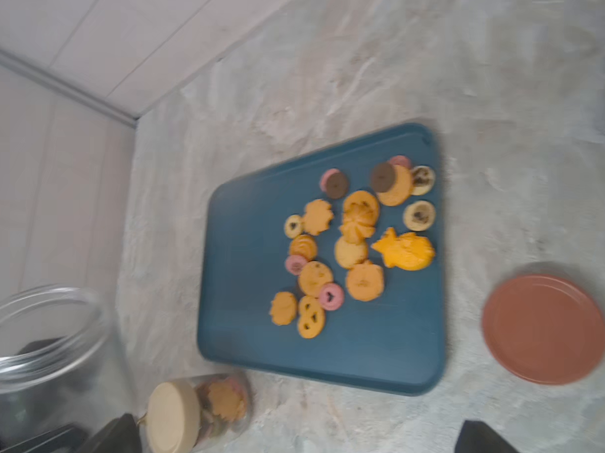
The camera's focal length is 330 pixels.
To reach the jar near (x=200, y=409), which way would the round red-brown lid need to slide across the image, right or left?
Left
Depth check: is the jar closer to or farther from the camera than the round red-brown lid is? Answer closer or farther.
Farther
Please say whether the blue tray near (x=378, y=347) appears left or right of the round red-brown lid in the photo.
Left
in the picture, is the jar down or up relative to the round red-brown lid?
Down
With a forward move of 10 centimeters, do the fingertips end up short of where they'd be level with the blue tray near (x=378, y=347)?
Yes
